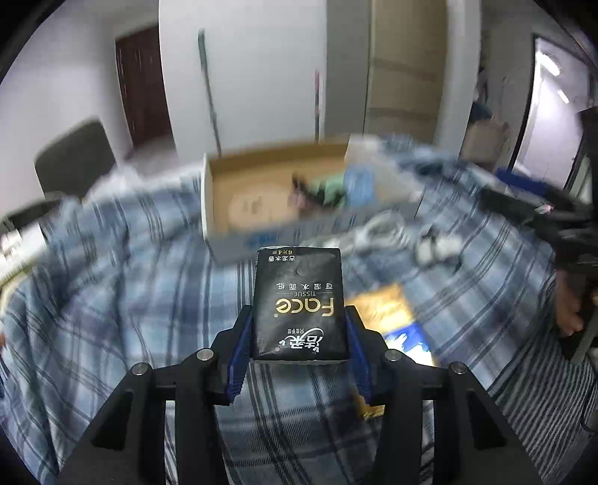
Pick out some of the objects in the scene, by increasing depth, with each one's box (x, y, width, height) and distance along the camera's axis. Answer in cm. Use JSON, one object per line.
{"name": "yellow and blue packet", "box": [346, 284, 89, 135], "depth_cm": 14.7}
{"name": "small white object", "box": [414, 235, 49, 32], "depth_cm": 20.3}
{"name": "white cable", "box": [302, 210, 111, 44], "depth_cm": 23.4}
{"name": "blue plastic packet", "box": [343, 165, 34, 42], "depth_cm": 25.6}
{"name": "cardboard box", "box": [201, 137, 220, 127], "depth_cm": 32.4}

